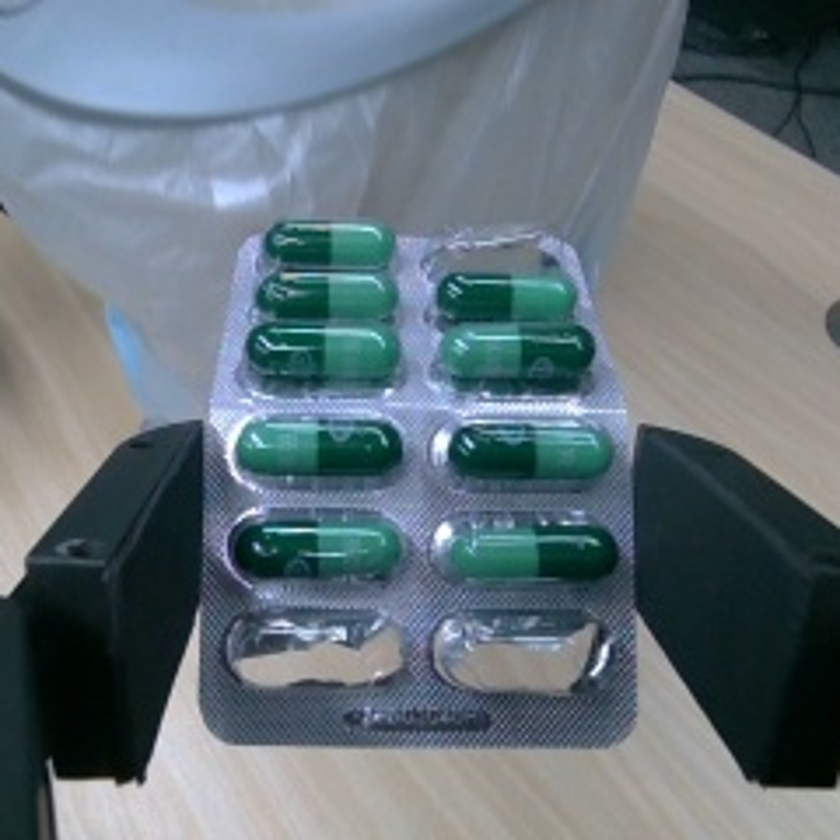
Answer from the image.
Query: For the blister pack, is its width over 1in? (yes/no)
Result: yes
